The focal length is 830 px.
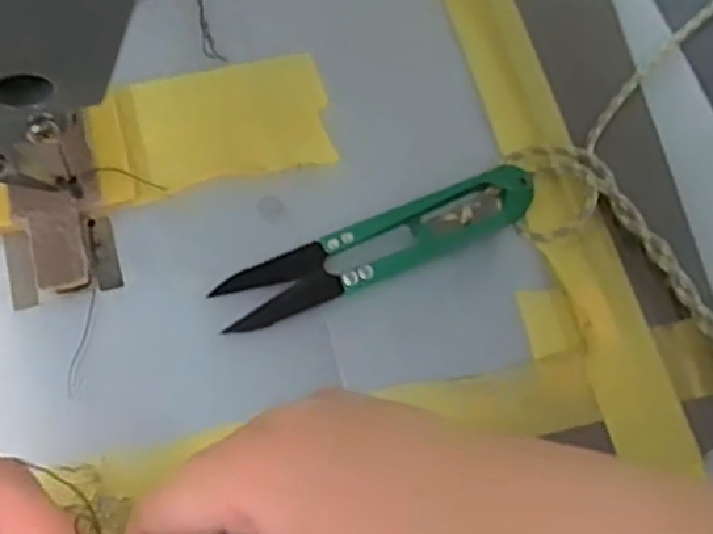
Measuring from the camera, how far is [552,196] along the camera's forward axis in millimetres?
282

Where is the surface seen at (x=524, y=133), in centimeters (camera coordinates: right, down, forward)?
(5.7, -4.6, 29.3)

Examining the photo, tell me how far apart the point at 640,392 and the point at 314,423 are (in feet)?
0.438

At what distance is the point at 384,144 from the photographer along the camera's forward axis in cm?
28.7

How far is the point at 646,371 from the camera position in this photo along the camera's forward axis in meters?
0.261

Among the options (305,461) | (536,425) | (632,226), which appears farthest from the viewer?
(632,226)

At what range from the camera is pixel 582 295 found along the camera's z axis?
27.0 cm

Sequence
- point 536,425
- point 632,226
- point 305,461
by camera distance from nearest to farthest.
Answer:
point 305,461 → point 536,425 → point 632,226

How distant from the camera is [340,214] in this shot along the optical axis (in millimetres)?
275

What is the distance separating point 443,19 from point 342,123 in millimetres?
60

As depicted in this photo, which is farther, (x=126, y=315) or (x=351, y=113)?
(x=351, y=113)

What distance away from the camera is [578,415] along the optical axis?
25.3 centimetres

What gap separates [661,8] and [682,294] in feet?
0.382

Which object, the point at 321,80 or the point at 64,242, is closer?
the point at 64,242

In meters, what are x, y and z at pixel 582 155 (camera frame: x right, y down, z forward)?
(0.075, -0.037, 0.287)

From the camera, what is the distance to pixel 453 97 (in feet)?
0.982

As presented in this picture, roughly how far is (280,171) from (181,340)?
0.068 m

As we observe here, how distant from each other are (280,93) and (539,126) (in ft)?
0.296

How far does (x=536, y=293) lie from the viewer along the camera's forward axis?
27.0cm

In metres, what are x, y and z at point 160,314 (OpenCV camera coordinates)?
(-0.061, 0.015, 0.254)

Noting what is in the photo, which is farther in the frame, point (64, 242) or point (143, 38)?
point (143, 38)

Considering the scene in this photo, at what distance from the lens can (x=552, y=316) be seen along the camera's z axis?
0.267 meters

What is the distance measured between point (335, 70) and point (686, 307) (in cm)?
14.2
